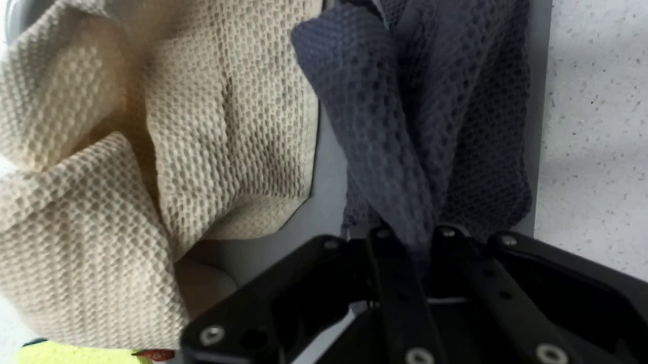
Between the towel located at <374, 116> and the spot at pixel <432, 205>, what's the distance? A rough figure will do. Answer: ~4 centimetres
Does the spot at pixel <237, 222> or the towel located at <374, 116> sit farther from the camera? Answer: the spot at pixel <237, 222>
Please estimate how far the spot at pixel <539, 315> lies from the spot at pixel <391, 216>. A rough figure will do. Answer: ~6 centimetres
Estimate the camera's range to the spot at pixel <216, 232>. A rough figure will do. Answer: ~26 centimetres
